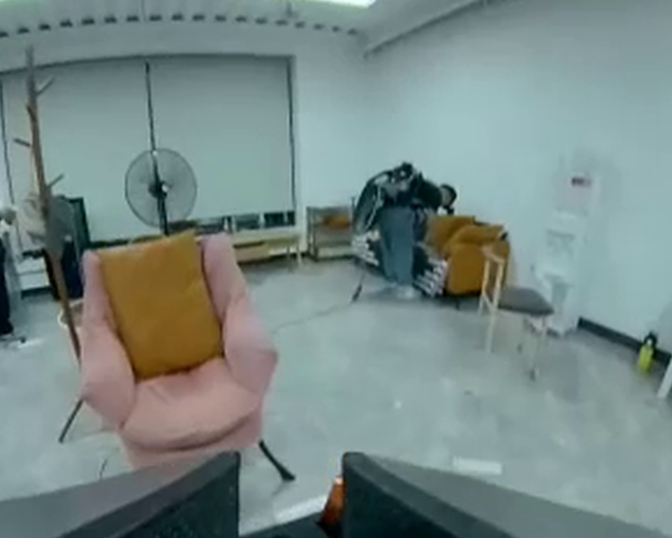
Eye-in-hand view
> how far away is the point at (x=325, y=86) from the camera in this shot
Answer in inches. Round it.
167
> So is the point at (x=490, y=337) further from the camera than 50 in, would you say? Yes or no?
Yes.
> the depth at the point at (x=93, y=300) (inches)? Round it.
44
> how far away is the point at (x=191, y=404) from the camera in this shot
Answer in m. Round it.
1.07
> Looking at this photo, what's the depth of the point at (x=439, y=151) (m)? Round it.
3.71
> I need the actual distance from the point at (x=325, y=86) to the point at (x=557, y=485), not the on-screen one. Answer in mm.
4556
